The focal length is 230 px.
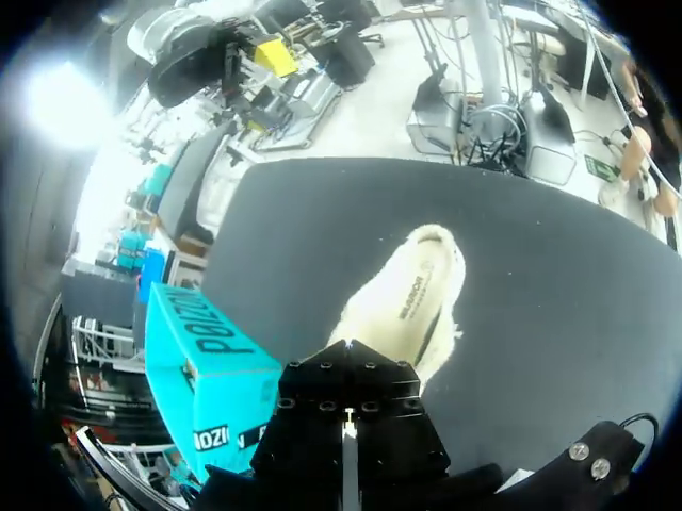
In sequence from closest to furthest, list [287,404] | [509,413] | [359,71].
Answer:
[287,404] → [509,413] → [359,71]

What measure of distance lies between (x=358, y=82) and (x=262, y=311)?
7.067 ft

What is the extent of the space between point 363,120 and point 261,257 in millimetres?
1482

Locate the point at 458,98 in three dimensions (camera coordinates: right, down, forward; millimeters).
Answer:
(525, -778, 759)

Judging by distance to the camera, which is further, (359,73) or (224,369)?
(359,73)

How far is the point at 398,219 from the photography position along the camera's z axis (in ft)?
0.97

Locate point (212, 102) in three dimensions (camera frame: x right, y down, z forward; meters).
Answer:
(-2.062, -2.439, 2.310)

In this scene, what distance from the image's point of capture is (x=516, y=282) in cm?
20.3

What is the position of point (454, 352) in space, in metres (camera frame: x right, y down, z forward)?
(0.121, 0.103, 0.221)

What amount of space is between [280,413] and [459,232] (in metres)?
0.26

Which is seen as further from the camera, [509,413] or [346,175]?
[346,175]

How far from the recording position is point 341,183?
363mm

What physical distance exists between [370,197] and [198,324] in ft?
1.22

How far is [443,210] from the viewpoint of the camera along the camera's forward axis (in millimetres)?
268

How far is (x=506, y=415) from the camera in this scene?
16.4cm

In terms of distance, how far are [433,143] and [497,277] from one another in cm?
91.8

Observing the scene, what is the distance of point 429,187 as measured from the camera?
28.4cm

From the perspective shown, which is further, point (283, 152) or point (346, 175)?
point (283, 152)

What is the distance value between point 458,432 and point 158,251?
1.48 m

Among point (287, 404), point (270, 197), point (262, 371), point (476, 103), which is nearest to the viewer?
point (287, 404)

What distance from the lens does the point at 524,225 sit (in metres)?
0.21

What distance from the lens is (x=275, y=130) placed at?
6.128 feet

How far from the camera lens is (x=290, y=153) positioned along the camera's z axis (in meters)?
1.75
